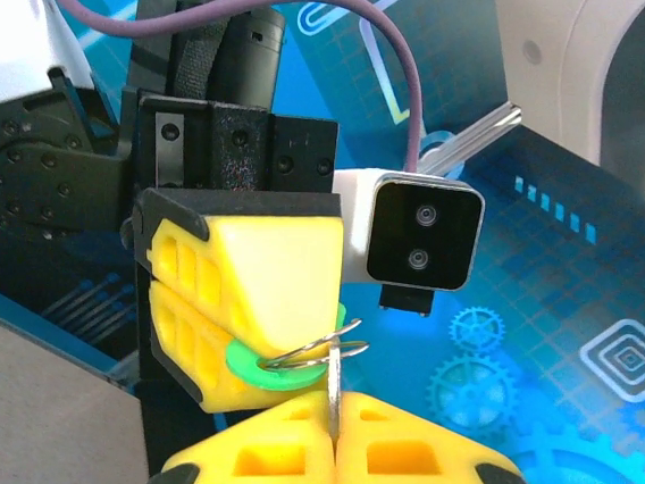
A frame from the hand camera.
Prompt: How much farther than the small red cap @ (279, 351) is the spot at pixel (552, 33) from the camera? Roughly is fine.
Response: Not in frame.

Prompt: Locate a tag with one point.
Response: (260, 370)

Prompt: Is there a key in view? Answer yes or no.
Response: Yes.

